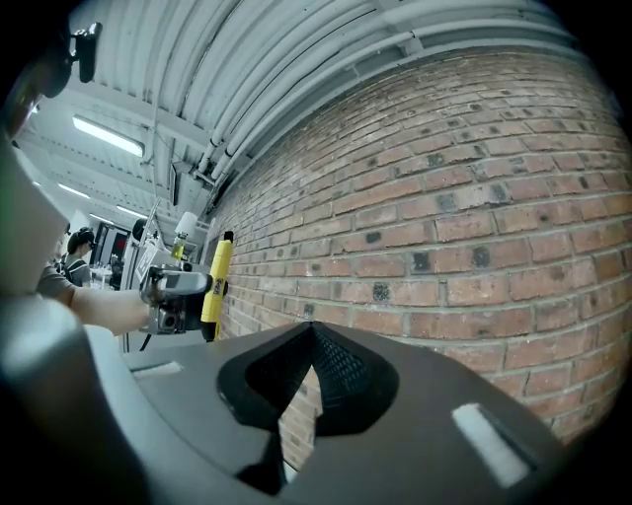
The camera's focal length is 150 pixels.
At what distance from the camera does the knife at (214, 281) appear?
(a) 26.1 centimeters (b) 18.0 centimeters
Answer:
(b)
distance camera pixel (272, 145)
(a) 55.7 centimeters (b) 198.9 centimeters (c) 29.4 centimeters (d) 105.2 centimeters
Answer:
(d)
What's the distance to pixel (337, 172) from the camera position?
(a) 22.7 centimeters (b) 46.5 centimeters
Answer:
(b)
How distant is the knife at (214, 281) from pixel (438, 252)?
(a) 77.8 centimeters (b) 37.5 centimeters (c) 334.4 centimeters (d) 161.3 centimeters
Answer:
(b)
What is the depth value of pixel (231, 321)?
(a) 12.7 centimeters (b) 39.7 centimeters (c) 22.4 centimeters (d) 70.1 centimeters
Answer:
(d)
How far does pixel (337, 172) sit from pixel (272, 145)?
(a) 32.7 centimeters (b) 46.6 centimeters (c) 66.5 centimeters (d) 94.8 centimeters
Answer:
(d)
Is pixel (380, 159) more distant from the camera than 30 centimeters?
(a) Yes (b) No
Answer:
(a)
